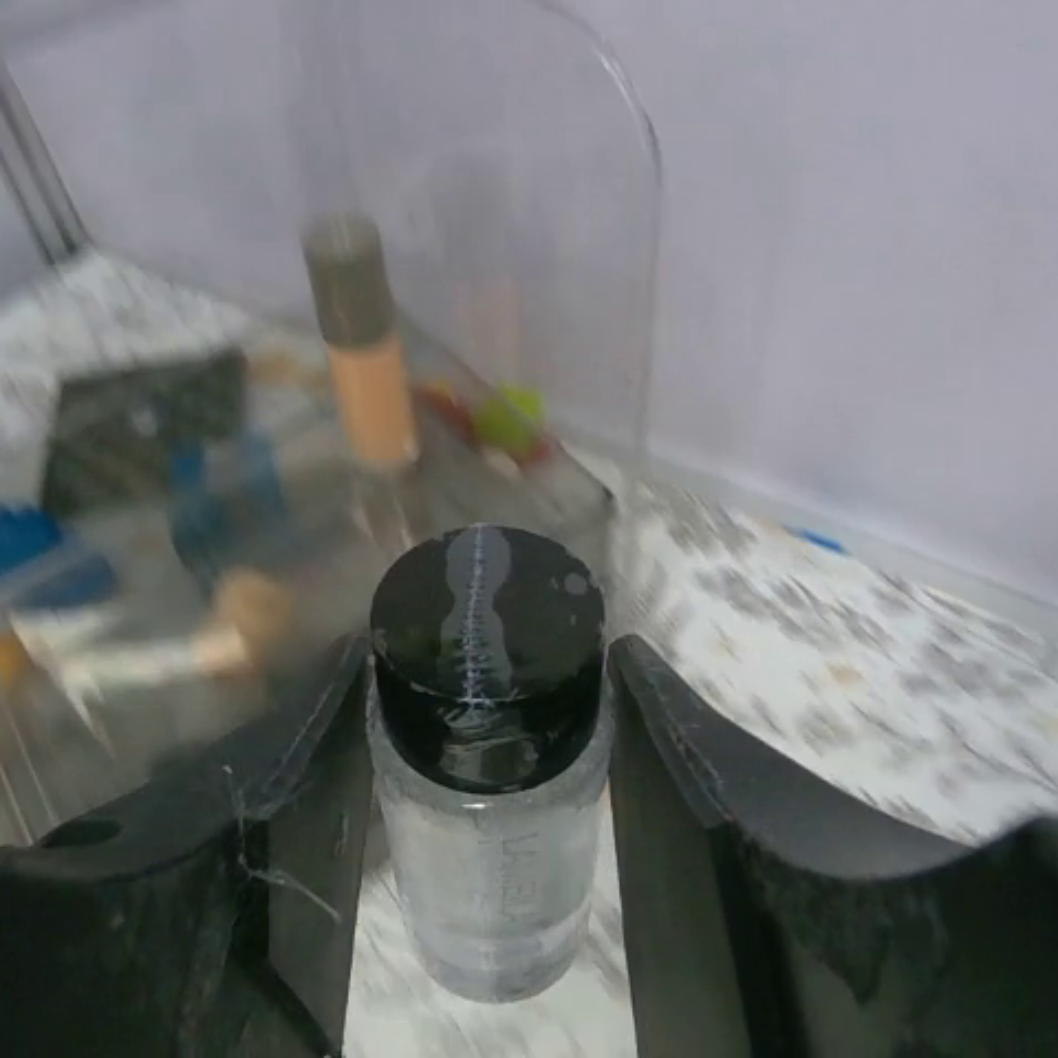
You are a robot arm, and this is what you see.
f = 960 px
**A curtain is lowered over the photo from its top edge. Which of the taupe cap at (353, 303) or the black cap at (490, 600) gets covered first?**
the taupe cap

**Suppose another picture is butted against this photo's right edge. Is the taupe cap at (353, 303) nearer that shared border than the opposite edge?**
no

